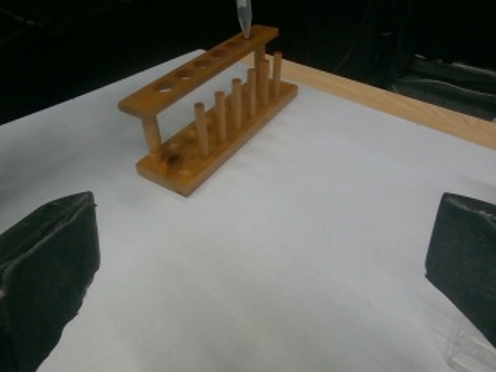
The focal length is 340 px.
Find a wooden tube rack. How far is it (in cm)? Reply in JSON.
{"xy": [180, 161], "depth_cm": 34.1}
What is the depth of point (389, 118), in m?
0.407
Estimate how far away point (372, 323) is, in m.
0.222
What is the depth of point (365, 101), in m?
0.482
